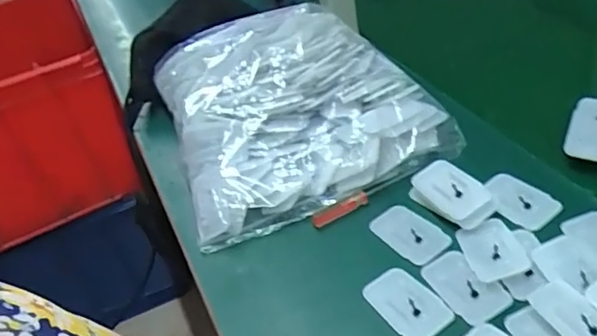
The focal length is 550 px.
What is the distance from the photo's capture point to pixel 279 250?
51.6 centimetres

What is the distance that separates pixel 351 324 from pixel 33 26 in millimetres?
1205

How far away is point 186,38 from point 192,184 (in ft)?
0.72

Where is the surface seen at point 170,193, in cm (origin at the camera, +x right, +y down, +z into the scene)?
(-14.2, 2.8, 61.6)

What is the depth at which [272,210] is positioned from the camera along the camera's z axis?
517 mm

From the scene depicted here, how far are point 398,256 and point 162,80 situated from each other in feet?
1.22

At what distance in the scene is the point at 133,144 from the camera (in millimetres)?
688

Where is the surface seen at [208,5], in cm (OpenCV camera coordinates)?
(-12.1, -21.9, 75.2)

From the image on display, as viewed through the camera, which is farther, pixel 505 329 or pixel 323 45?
pixel 323 45

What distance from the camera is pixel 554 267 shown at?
0.42 meters

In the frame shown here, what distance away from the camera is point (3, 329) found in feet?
0.54

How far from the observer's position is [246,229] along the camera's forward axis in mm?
515

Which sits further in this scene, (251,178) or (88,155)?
(88,155)

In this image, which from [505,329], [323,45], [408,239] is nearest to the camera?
[505,329]

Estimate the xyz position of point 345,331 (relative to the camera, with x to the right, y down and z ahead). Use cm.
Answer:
(4.1, 14.4, 47.5)

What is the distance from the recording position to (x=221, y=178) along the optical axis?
1.747 ft

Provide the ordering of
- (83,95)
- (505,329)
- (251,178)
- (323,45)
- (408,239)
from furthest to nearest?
(83,95)
(323,45)
(251,178)
(408,239)
(505,329)

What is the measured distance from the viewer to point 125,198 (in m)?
1.23

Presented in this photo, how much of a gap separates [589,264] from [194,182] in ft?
1.21

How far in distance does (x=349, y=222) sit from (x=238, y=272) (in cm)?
11.4

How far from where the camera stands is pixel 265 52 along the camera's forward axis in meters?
0.62

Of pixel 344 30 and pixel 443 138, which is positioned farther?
pixel 344 30

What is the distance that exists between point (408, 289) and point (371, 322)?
5.3 cm
